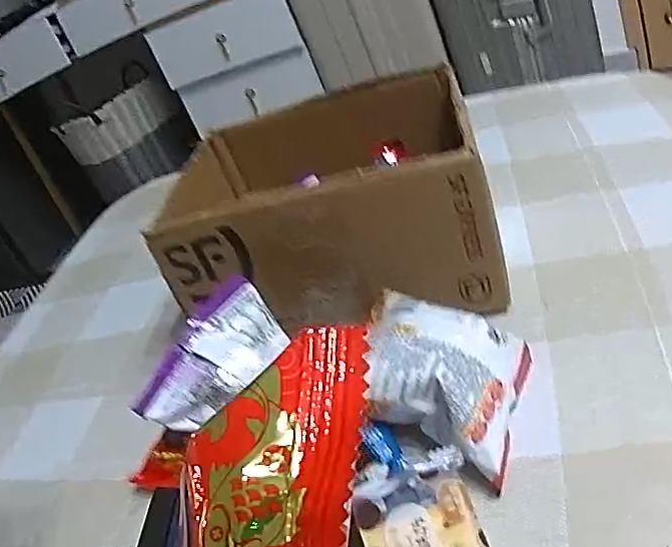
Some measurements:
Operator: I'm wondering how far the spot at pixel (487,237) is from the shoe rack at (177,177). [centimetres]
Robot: I can't spot any shoe rack.
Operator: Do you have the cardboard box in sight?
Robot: Yes.
